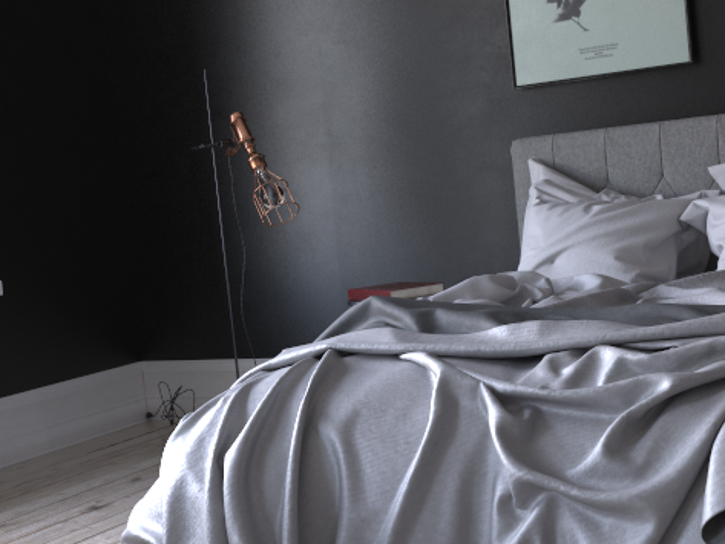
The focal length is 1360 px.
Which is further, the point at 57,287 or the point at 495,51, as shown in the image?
the point at 57,287

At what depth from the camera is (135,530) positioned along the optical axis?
383 centimetres

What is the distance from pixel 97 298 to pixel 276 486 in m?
3.72

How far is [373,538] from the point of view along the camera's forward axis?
11.4 ft

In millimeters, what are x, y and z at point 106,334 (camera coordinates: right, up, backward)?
(-1370, -337, -7183)

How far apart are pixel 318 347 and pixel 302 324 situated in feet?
9.32

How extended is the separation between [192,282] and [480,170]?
5.75ft

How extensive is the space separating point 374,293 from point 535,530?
269cm

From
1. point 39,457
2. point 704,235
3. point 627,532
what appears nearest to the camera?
point 627,532

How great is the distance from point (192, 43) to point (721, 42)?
267cm

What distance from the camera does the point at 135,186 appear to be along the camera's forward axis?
288 inches

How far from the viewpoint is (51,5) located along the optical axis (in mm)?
6944

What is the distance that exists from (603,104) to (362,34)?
123 cm

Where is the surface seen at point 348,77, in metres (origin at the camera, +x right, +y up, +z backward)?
(-0.07, 0.94, -6.62)

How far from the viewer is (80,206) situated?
7.06 metres

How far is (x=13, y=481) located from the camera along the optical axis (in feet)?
19.8

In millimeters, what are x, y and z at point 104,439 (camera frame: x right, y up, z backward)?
(-1331, -866, -6933)

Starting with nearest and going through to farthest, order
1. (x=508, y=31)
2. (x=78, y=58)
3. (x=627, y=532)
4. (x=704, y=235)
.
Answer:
(x=627, y=532), (x=704, y=235), (x=508, y=31), (x=78, y=58)

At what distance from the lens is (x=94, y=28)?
7.24 metres

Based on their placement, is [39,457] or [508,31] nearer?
[508,31]

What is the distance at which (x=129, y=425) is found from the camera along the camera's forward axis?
23.8 ft

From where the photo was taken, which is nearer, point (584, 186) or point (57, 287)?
point (584, 186)

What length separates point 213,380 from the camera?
7179 millimetres
